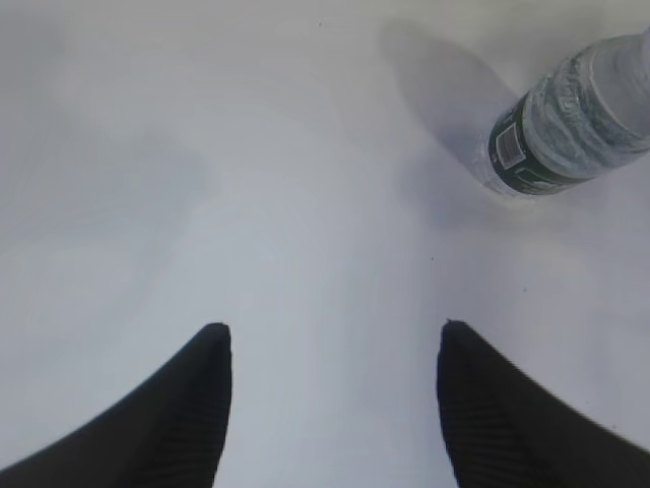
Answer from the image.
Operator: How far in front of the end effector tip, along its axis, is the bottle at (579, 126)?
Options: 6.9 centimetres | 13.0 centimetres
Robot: 13.0 centimetres
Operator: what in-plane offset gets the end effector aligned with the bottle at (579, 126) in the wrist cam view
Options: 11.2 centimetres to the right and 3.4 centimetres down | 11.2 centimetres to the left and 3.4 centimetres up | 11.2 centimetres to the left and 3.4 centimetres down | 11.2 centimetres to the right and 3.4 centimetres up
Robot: 11.2 centimetres to the right and 3.4 centimetres up
